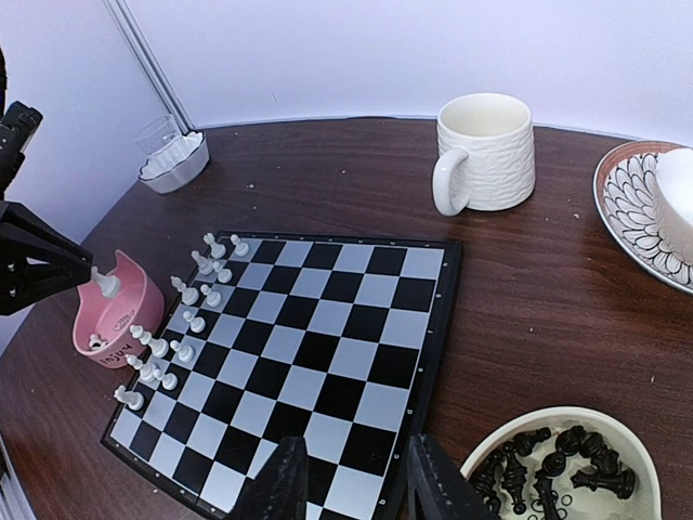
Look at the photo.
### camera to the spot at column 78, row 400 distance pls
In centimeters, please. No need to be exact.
The depth is 33 cm.

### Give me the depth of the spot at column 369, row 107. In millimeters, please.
Approximately 565 mm.

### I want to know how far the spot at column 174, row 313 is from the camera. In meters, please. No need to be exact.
It's roughly 0.35 m from the lens.

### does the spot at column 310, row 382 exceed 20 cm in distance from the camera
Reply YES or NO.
YES

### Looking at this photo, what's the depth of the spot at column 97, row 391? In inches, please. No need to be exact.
13 in from the camera.

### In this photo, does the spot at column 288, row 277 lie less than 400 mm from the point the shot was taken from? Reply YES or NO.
YES

